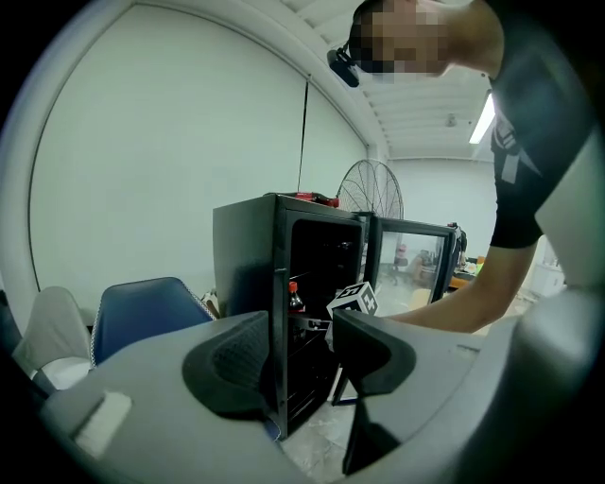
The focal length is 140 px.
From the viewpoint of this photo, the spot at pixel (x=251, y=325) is 79 mm away.
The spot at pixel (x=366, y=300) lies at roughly 255 mm from the camera.
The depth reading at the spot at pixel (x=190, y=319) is 337 mm.
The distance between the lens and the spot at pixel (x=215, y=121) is 589 mm.
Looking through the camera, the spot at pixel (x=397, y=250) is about 442 mm away.
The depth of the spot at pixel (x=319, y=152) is 1271 mm.
